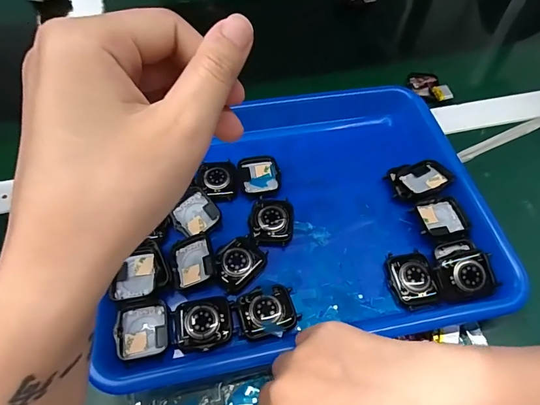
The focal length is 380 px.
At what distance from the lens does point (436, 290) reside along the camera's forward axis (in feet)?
0.97

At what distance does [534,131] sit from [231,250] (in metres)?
0.36

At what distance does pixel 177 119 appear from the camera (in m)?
0.13

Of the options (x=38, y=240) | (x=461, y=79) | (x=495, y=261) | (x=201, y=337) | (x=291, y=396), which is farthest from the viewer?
(x=461, y=79)

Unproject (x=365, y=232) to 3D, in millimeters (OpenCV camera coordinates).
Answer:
(84, 27, 329)

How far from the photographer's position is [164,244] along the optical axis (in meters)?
0.32

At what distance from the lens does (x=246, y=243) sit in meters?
0.32

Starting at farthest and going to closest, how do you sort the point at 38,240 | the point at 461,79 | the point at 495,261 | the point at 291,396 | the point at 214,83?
the point at 461,79, the point at 495,261, the point at 291,396, the point at 214,83, the point at 38,240

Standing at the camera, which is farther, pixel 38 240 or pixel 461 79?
pixel 461 79

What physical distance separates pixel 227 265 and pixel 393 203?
160 millimetres

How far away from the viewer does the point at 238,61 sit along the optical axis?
0.15 meters

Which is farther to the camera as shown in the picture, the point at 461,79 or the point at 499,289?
the point at 461,79

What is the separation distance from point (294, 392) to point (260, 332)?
0.09 meters

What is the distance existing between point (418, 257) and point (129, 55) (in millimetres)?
266

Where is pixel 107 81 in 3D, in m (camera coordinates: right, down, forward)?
(-0.053, -0.039, 0.123)

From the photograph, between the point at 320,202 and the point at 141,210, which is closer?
the point at 141,210

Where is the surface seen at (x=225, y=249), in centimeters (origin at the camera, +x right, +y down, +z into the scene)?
(-3.7, 3.9, 31.1)

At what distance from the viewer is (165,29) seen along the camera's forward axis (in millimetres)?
141

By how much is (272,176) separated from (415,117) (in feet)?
0.54

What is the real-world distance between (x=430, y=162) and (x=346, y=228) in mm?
107

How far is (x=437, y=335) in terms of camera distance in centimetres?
28.7

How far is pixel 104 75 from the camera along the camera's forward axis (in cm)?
12.2

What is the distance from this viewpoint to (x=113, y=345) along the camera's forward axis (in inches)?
10.42
